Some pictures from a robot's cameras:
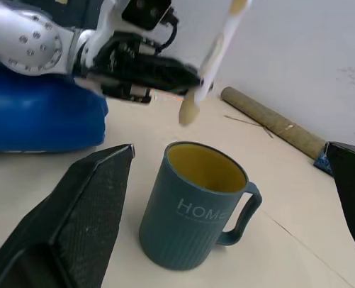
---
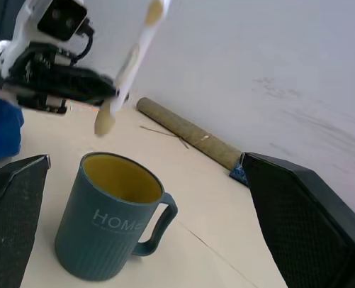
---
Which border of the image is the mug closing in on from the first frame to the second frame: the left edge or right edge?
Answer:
left edge
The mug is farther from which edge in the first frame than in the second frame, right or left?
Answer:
left
